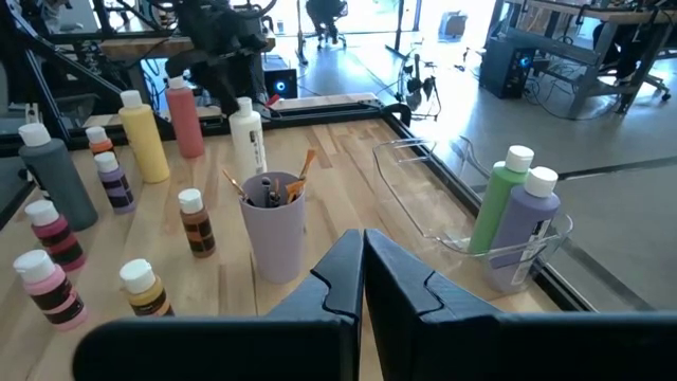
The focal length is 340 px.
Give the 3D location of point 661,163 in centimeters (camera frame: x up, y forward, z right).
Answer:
(17.8, 231.5, 222.7)

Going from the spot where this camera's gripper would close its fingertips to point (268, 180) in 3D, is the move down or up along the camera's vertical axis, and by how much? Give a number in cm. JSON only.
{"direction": "up", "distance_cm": 3.0}

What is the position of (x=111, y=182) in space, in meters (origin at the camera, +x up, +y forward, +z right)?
(0.011, 0.519, -0.342)

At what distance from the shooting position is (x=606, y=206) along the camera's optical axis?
6.309 feet

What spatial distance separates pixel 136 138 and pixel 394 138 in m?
0.52

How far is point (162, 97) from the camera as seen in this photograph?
1776mm

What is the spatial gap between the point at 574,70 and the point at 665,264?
2044 mm

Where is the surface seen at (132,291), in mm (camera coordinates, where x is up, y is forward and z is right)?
(-99, 329, -196)

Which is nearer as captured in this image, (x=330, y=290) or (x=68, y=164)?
(x=330, y=290)

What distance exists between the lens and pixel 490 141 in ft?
8.35

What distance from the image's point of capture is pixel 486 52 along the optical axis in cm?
334.7

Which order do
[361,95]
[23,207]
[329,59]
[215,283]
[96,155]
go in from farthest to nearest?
[329,59] > [361,95] > [23,207] > [96,155] > [215,283]

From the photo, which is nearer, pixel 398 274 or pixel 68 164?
pixel 398 274

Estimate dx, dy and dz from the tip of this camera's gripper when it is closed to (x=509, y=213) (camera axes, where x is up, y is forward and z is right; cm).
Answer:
(-0.8, 28.0, 18.8)

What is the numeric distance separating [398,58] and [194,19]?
4069mm

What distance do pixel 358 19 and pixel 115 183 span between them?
4755 millimetres

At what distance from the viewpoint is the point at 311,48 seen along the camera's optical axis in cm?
447.1

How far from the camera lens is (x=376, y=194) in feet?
2.00

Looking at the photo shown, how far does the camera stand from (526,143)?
253.6 cm

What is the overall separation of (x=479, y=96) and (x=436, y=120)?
2.513 feet

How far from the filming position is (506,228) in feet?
1.31

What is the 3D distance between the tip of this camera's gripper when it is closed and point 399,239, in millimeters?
420

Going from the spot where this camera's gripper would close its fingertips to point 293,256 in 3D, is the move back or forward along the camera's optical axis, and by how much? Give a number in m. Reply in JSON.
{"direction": "forward", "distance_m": 0.314}

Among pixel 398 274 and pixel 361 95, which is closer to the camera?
pixel 398 274

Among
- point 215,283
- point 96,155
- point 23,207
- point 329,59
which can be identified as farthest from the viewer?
point 329,59

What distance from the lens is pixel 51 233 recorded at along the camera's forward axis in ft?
1.38

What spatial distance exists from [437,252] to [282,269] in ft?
0.74
